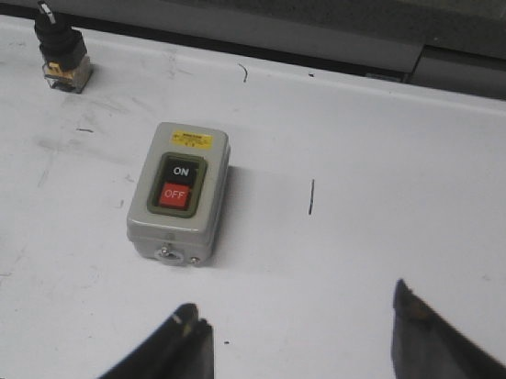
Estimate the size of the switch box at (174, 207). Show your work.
Real size ≈ 10.6 cm
Endpoints: (164, 262), (191, 126)
Apparent size = sqrt((191 - 164)^2 + (262 - 126)^2) = 139 px
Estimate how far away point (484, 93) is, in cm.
49.8
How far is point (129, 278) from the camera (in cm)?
33.3
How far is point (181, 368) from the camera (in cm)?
9.0
